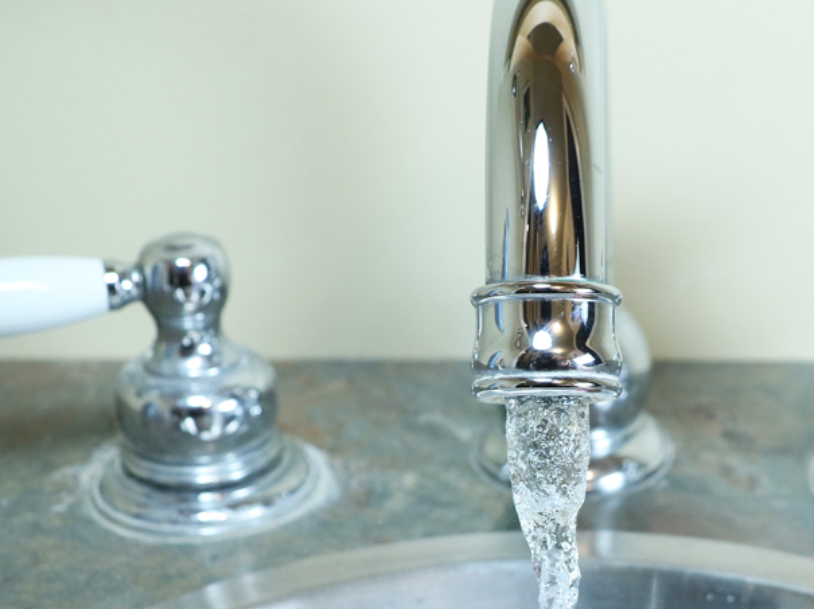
The camera sees the white porcelain handle lever at (27,293) at a depth of 43.8 cm.
Of the pair the faucet handle at (162,390) and the surface at (390,253), the one farther out is the surface at (390,253).
Along the camera's viewing axis, the faucet base at (209,506) is 46.2 cm out.
Subtracting the depth of the surface at (553,577) from that of the surface at (724,225) gives 13.0 cm.
The surface at (34,221) appears at a camera distance of 51.5 cm.
As the crow flies, the faucet base at (209,506) to the white porcelain handle lever at (27,293) is 7.0 cm.
